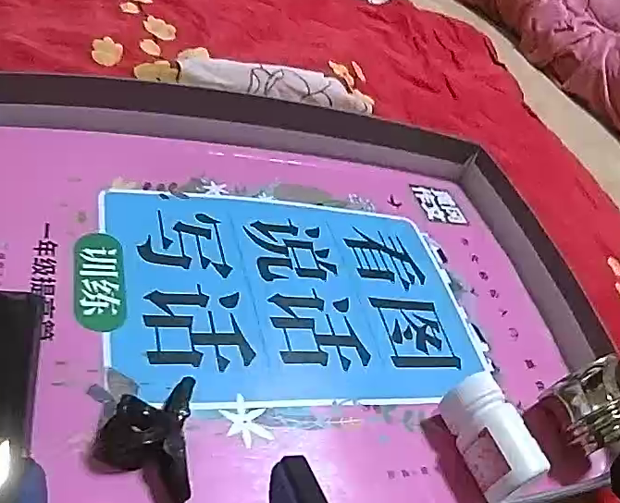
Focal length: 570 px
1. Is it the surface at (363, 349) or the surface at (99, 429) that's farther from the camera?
the surface at (363, 349)
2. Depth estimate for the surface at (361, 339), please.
9.1 in
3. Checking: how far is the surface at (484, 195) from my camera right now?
13.8 in
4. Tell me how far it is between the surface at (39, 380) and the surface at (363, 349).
4.9 in
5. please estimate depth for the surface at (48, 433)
6.0 in
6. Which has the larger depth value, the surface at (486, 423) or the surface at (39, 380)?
the surface at (486, 423)
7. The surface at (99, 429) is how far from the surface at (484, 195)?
10.8 in
